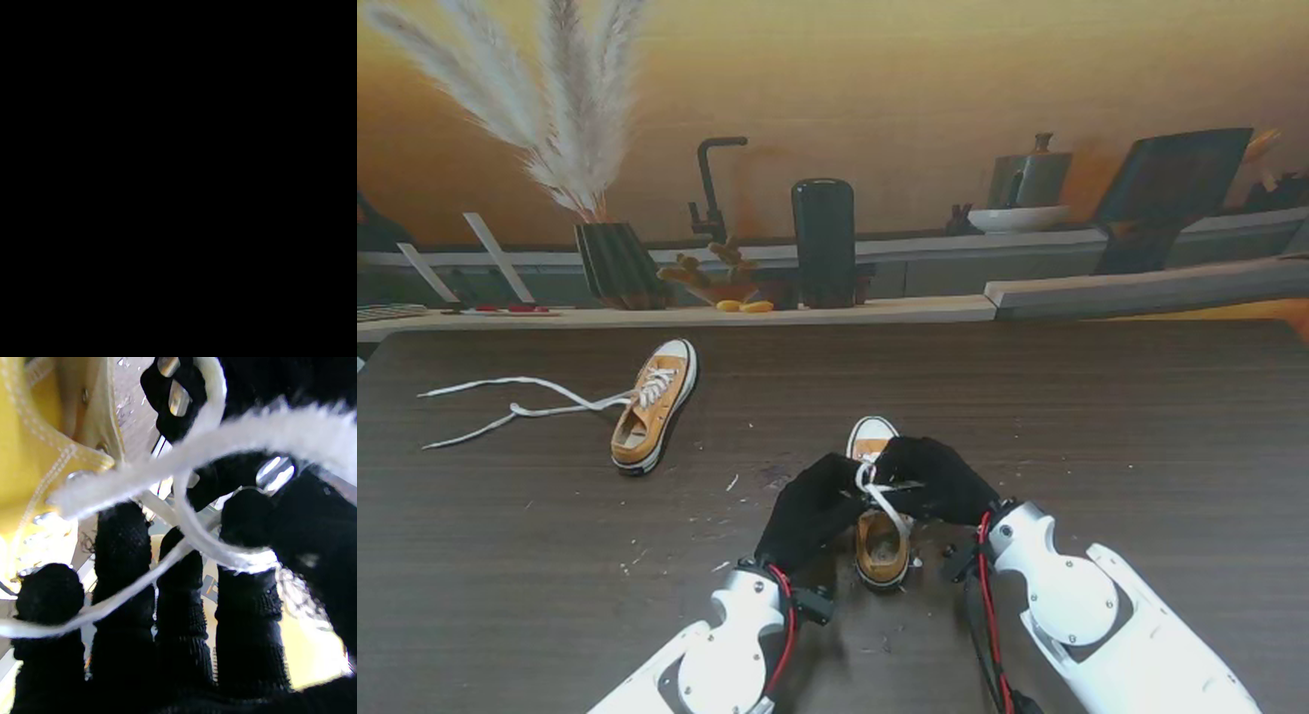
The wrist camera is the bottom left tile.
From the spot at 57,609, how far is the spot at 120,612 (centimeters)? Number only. 2.7
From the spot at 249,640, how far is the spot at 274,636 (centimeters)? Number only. 1.1
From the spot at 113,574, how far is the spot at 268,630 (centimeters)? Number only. 6.6
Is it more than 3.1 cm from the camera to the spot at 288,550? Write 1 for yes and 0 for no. 1
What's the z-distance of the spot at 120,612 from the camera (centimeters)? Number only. 10.1
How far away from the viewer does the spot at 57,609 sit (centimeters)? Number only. 7.9
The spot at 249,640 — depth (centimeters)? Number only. 11.2
